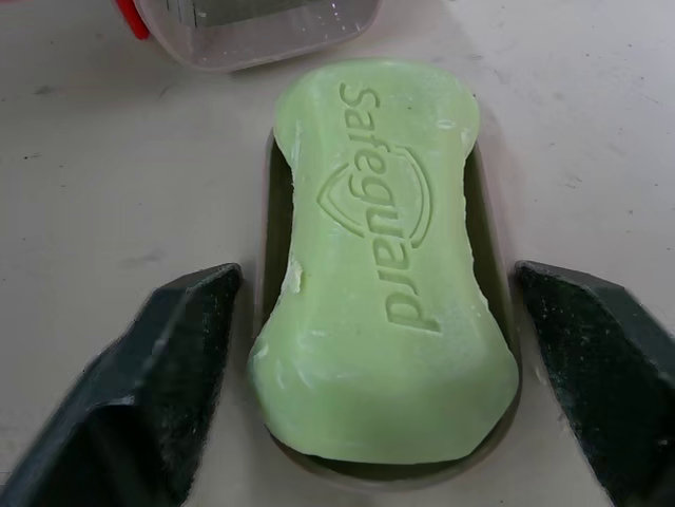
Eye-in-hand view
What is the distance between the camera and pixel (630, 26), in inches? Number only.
5.5

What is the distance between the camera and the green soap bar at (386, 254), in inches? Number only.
3.0

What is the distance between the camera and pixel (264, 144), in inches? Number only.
4.6

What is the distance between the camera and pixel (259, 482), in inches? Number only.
3.2

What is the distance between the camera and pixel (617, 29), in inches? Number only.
5.5

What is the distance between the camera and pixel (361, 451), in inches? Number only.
2.7

